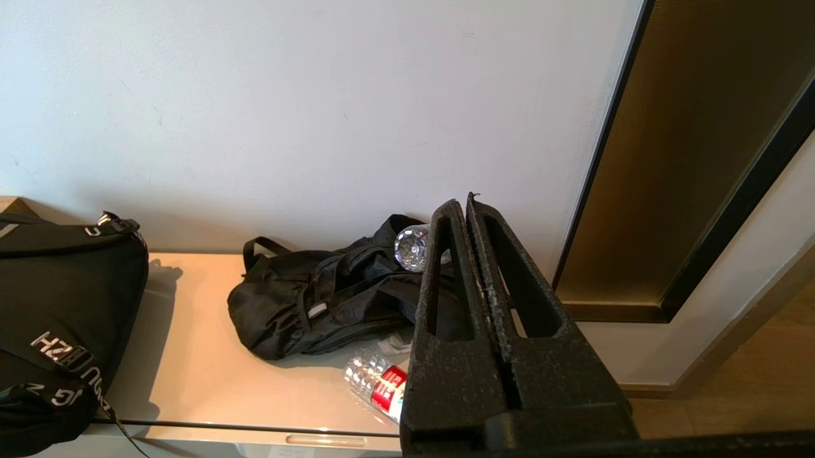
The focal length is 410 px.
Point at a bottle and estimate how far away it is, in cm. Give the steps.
Pixel: (374, 377)
Opposite edges: (366, 402), (392, 364)
Size in the image = √((392 - 366)² + (402 - 364)²) = 46 px
Actual size ≈ 7.0 cm
Depth = focal length · actual size / size in the image = 410 · 7.0 / 46 = 62.4 cm
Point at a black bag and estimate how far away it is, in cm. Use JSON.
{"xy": [72, 266], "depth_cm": 63.8}
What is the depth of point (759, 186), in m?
0.691
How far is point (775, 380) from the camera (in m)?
1.454
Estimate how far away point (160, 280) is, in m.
0.839
